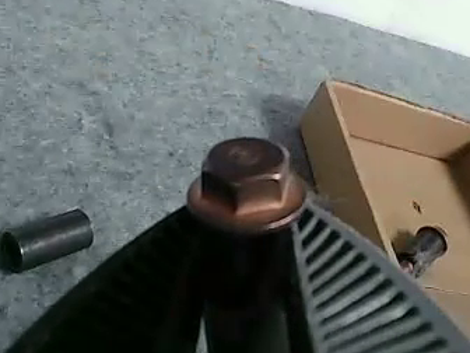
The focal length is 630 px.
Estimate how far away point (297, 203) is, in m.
0.11
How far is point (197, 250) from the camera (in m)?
0.11
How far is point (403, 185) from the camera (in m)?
0.43
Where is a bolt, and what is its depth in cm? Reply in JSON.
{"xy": [245, 180], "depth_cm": 10.7}
